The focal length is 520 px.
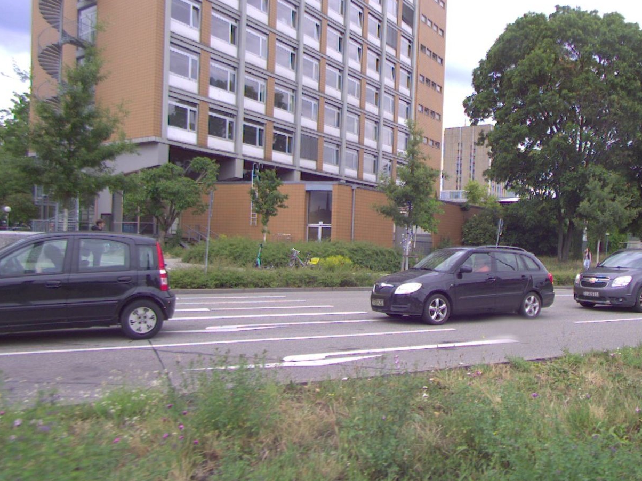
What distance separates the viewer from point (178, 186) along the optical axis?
3361 centimetres

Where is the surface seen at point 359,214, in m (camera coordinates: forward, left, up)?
(35.34, -2.63, 1.69)

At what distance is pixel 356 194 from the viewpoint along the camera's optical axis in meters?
35.2

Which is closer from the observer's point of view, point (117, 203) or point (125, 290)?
point (125, 290)

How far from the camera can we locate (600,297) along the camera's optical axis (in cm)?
1260

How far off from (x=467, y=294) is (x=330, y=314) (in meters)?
2.69

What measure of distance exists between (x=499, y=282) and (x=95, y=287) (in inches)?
284

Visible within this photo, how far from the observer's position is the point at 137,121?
3775cm

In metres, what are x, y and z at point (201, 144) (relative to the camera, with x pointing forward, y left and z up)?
(40.01, 8.64, 6.80)

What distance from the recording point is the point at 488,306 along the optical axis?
33.7ft

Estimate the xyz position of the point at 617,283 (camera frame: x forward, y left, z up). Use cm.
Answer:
(1231, -733, -103)

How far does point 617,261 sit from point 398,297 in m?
7.26

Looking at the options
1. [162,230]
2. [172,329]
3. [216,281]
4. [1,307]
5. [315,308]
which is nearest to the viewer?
[1,307]

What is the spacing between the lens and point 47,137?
1532cm

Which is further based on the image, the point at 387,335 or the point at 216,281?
the point at 216,281

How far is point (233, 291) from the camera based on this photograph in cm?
1554

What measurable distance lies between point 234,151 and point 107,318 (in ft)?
117

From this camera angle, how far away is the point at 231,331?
8050 millimetres

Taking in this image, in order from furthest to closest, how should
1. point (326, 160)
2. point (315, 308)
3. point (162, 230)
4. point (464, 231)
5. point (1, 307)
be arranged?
point (326, 160) → point (464, 231) → point (162, 230) → point (315, 308) → point (1, 307)

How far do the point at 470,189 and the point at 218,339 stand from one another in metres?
73.1

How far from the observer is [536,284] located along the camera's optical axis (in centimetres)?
1071

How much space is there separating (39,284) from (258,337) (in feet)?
9.55

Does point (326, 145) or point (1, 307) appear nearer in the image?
point (1, 307)
